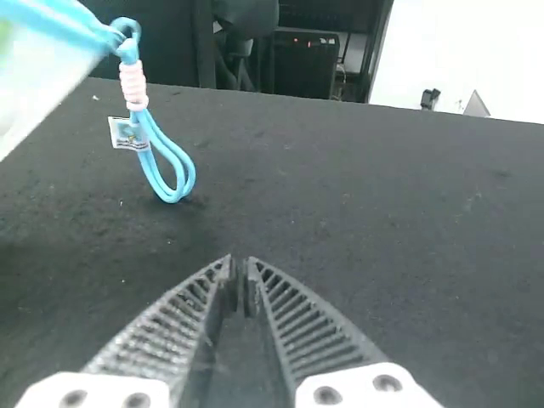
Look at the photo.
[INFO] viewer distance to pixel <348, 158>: 13.4 in.
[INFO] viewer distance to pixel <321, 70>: 57.1 in.
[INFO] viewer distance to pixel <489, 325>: 9.2 in.
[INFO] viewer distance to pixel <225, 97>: 16.5 in.
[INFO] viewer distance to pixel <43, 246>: 10.5 in.
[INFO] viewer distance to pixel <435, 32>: 50.7 in.
